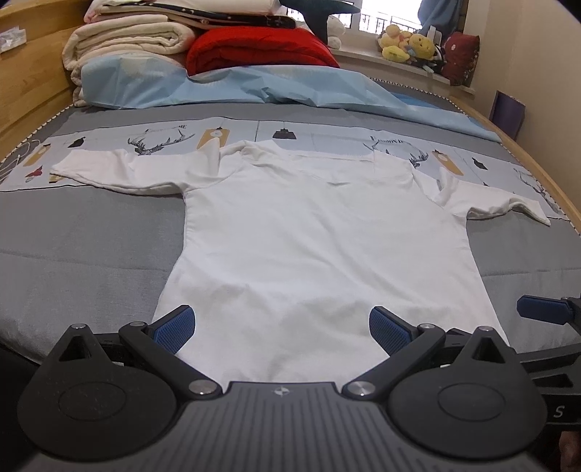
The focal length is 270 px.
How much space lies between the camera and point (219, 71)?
806 millimetres

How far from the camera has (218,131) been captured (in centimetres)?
63.3

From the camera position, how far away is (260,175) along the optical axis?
19.37 inches

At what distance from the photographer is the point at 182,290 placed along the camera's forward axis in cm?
28.6

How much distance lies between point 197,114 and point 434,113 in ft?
3.04

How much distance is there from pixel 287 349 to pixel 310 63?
36.28 inches

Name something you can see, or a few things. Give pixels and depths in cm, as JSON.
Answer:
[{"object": "bed", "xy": [90, 232], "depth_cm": 36.8}]

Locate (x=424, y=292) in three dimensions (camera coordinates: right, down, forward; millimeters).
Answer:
(188, 66, 328)

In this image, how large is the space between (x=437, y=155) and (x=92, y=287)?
84.1cm

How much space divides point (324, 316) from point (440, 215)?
324 millimetres

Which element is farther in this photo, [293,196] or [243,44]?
[243,44]

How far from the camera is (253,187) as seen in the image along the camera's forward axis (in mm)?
462

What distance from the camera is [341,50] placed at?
1182 millimetres

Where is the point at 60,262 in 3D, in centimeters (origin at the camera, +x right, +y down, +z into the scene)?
(-35.5, 2.9, 32.0)

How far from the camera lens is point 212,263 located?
335mm

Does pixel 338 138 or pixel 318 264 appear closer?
pixel 318 264

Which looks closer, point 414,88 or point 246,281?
point 246,281

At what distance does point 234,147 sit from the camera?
0.54 meters
